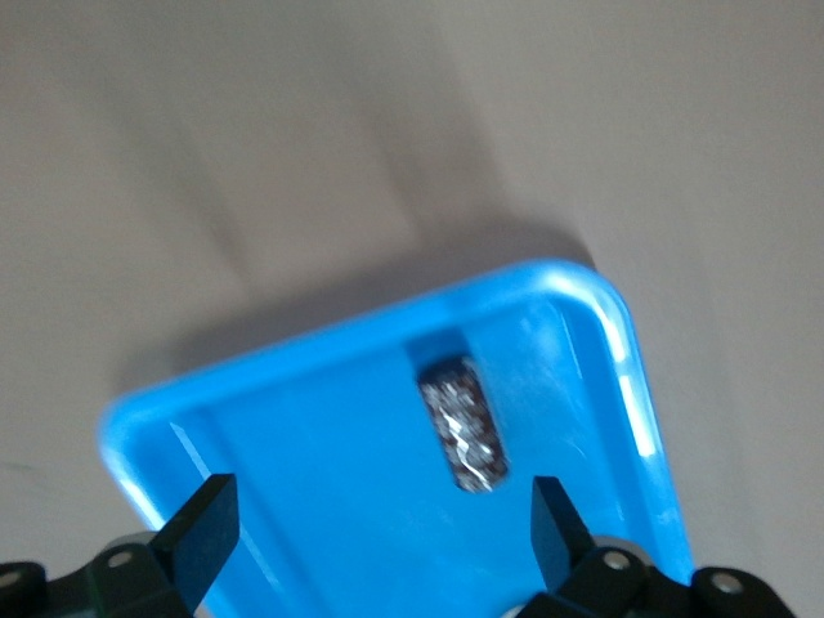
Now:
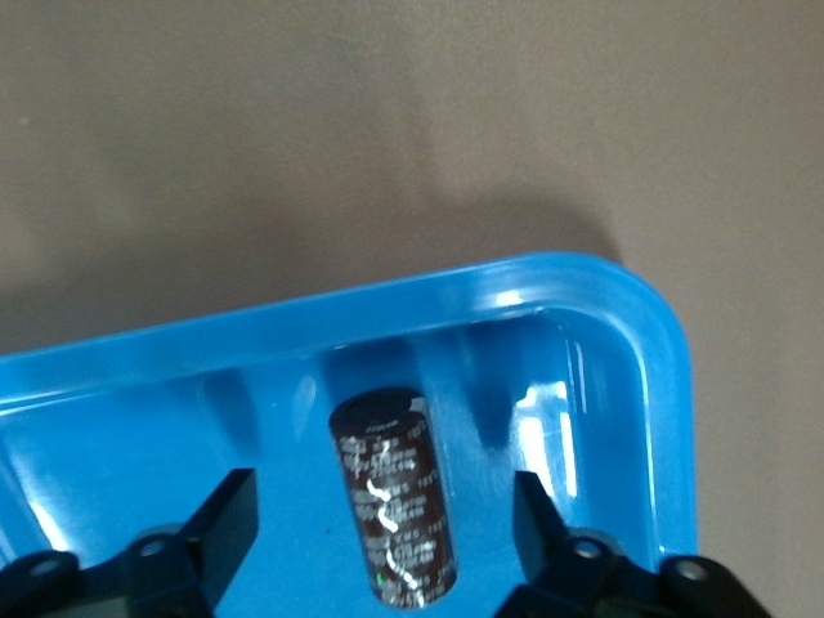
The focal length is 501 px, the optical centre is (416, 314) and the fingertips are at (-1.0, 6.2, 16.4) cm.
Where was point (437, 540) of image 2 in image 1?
[493, 448]
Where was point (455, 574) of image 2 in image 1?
[507, 469]
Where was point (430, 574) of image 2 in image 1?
[491, 470]
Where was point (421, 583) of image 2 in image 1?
[486, 476]
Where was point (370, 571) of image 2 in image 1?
[452, 468]
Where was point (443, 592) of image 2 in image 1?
[501, 480]
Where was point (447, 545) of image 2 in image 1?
[499, 450]
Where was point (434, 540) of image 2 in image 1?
[491, 448]
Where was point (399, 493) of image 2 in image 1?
[464, 417]
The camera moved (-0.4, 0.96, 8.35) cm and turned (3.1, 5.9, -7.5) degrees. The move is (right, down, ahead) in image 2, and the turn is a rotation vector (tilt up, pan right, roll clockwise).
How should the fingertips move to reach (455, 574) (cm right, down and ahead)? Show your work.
Same point in image 1: (507, 469)
Lens distortion: small
Without the rotation = (507, 469) rotated by (-3.1, -5.9, 7.5) degrees = (433, 505)
Shift in y = 505 − 574 = -69 px
Pixels from centre = 505 − 314 = 191 px
Depth = (focal length × move down − pixels from centre × move ahead) ÷ shift = (501 × 0.96 − 191 × 8.35) ÷ (-69) = (480.96 − 1594.85) ÷ (-69) = -1113.89 ÷ (-69) = 16.1 cm
Right of the camera = (x − centre x) × depth ÷ focal length = (455 − 416) × 16.1 ÷ 501 = 1.3 cm
Down from the camera = (y − centre y) × depth ÷ focal length = (574 − 314) × 16.1 ÷ 501 = 8.4 cm
From the fingertips = (right, down, depth) − fingertips = (1.3, 8.4, 16.1) − (-1.0, 6.2, 16.4) = (2.3, 2.2, -0.3) cm
Is that point where the fingertips would close? no
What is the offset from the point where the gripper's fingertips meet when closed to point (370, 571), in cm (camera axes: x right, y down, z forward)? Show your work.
Same point in image 1: (452, 468)
Lens distortion: small
Without the rotation = (452, 468) rotated by (-3.1, -5.9, 7.5) degrees = (378, 498)
Shift in y = 498 − 571 = -73 px
Pixels from centre = 498 − 314 = 184 px
Depth = (focal length × move down − pixels from centre × move ahead) ÷ shift = (501 × 0.96 − 184 × 8.35) ÷ (-73) = (480.96 − 1536.4) ÷ (-73) = -1055.44 ÷ (-73) = 14.5 cm
Right of the camera = (x − centre x) × depth ÷ focal length = (370 − 416) × 14.5 ÷ 501 = -1.3 cm
Down from the camera = (y − centre y) × depth ÷ focal length = (571 − 314) × 14.5 ÷ 501 = 7.4 cm
From the fingertips = (right, down, depth) − fingertips = (-1.3, 7.4, 14.5) − (-1.0, 6.2, 16.4) = (-0.3, 1.2, -1.9) cm
Is that point where the fingertips would close? maybe
